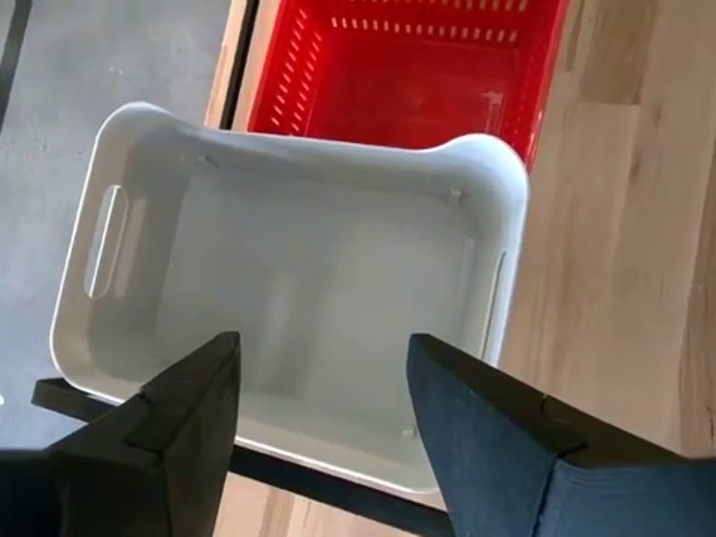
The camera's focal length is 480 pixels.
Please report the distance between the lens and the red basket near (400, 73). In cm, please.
About 34.3 centimetres
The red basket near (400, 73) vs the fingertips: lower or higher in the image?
Higher
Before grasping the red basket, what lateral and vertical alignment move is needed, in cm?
Right 6.7 centimetres / up 7.2 centimetres
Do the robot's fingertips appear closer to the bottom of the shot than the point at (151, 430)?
No
